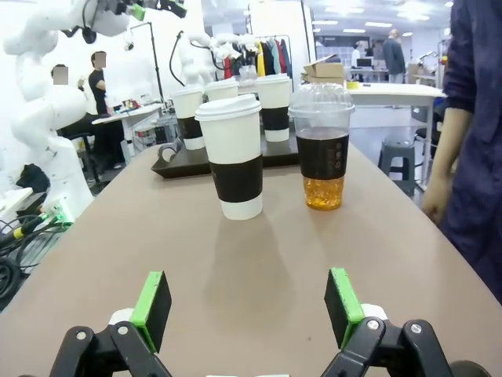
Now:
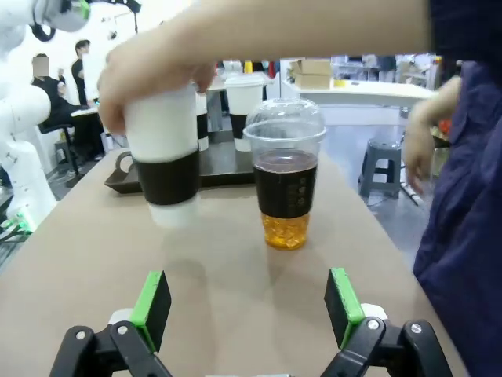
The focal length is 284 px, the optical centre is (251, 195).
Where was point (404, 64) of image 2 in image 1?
[413, 66]
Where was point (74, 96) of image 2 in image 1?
[92, 106]
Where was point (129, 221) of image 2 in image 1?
[179, 197]
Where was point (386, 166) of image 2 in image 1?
[401, 165]
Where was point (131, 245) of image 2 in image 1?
[185, 214]
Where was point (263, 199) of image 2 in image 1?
[305, 164]
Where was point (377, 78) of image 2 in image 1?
[387, 81]
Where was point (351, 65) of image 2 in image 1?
[361, 69]
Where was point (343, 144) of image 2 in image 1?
[358, 146]
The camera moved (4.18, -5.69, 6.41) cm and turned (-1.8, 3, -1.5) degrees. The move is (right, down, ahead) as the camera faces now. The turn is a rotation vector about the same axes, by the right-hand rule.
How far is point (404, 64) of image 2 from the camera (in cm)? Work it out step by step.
Match in image 1: (413, 66)
Lens distortion: too large to triangulate
Depth by eye ~ 501.6 cm
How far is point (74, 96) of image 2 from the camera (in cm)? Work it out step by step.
Match in image 1: (92, 106)
Lens distortion: too large to triangulate
Depth by eye ~ 292.7 cm
